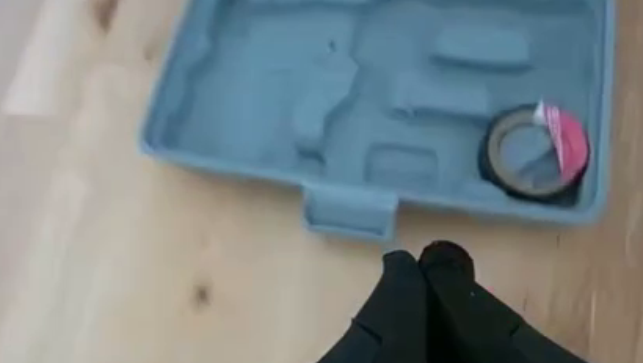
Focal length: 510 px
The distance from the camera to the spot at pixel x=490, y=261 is 220 mm.
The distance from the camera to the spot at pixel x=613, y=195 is 220 mm.
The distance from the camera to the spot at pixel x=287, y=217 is 244 mm.
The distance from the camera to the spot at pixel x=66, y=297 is 250 mm.
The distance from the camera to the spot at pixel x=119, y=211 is 260 mm.
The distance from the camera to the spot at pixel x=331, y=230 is 218 mm.
